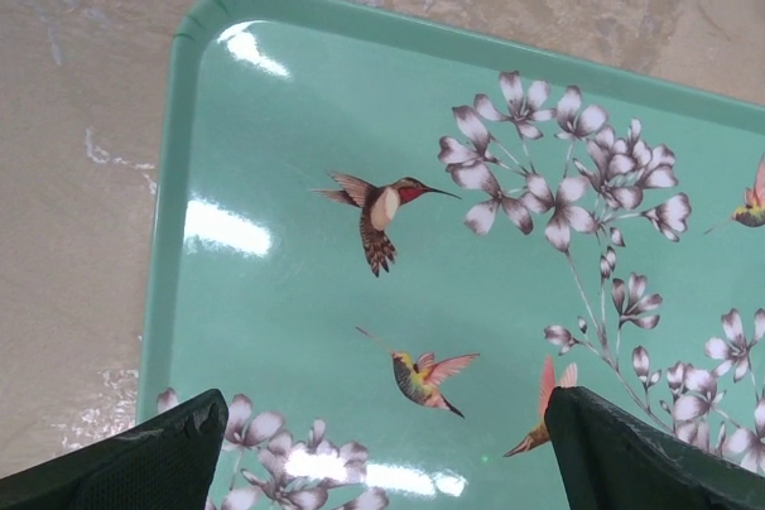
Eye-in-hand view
Along the gripper's pointing direction, the tray at (621, 265) lies ahead of the fingertips by 176 mm.
The arm's lateral step to align the jaws with the tray at (621, 265) is 134 mm right.
